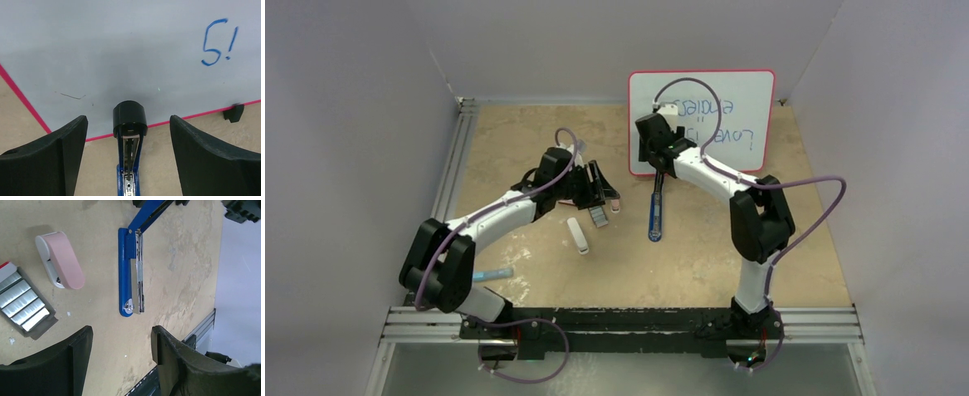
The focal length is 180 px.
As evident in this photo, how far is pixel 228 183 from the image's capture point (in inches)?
2.43

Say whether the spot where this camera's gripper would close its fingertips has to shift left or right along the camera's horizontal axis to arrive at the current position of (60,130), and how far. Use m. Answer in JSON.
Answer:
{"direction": "left", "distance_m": 0.040}

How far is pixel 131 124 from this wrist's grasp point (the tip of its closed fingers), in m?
0.014

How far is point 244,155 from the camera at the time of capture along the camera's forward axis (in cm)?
6.6

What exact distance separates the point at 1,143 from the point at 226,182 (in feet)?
0.985

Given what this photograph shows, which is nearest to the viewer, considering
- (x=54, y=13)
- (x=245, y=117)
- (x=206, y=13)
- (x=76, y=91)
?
(x=54, y=13)

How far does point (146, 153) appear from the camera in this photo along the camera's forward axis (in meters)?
0.269

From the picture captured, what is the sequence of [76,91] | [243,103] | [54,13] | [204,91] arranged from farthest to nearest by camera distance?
[243,103]
[204,91]
[76,91]
[54,13]

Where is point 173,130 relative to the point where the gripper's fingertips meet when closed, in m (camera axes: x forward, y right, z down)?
(-0.011, 0.035, 0.008)

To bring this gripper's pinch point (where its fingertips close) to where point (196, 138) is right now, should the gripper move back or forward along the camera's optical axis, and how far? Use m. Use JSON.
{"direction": "back", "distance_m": 0.056}

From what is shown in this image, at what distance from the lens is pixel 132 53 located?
0.152 metres

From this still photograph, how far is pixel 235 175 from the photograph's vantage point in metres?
0.057

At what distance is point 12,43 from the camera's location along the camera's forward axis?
123 millimetres

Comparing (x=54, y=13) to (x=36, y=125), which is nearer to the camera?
(x=54, y=13)

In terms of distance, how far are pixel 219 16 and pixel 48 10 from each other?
13.0cm

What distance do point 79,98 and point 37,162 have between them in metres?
0.110

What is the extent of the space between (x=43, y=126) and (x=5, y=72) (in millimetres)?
76

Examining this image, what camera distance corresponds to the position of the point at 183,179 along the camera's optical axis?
112 millimetres

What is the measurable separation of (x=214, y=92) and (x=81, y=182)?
22.5 centimetres

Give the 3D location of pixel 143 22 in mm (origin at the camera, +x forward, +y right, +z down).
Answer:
(134, 10, -57)

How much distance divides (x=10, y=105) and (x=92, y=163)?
151 millimetres

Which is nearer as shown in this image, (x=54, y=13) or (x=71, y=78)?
(x=54, y=13)

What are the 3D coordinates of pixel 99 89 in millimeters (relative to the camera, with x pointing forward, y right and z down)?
(173, -31, -8)

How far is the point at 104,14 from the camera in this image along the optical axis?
124 millimetres

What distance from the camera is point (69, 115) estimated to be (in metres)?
0.191

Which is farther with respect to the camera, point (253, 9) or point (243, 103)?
point (243, 103)

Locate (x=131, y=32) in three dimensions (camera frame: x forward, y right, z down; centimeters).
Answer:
(13.8, 0.0, -5.1)
